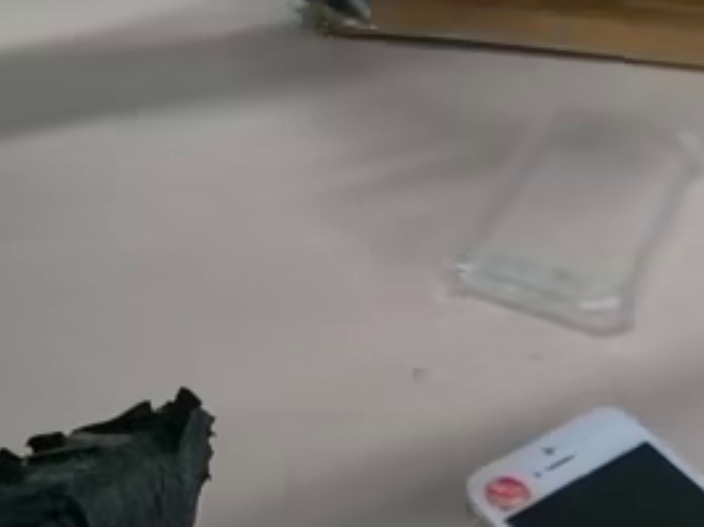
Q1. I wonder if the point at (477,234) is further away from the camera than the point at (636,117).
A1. no

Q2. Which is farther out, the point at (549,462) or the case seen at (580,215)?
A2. the case seen at (580,215)

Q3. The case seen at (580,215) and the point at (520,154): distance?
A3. roughly 42 mm

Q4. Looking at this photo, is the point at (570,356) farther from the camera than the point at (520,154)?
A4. no

